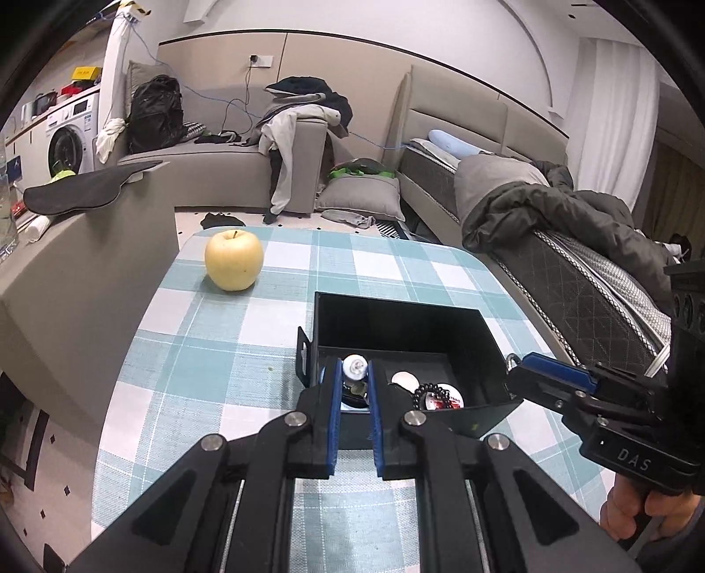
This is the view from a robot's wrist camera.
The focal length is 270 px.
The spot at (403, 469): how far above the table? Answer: Its height is 0.147 m.
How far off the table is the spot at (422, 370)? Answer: It's 0.000 m up.
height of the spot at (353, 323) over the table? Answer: Its height is 0.040 m.
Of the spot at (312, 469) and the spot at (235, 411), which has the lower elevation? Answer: It's the spot at (235, 411).
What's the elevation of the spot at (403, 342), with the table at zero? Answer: It's 0.017 m up.
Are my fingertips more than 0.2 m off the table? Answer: No.
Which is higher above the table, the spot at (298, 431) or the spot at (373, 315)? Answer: It's the spot at (298, 431).
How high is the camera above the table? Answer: The camera is at 0.221 m.
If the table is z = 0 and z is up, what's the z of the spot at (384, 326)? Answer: Its height is 0.040 m.
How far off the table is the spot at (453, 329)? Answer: Its height is 0.043 m.
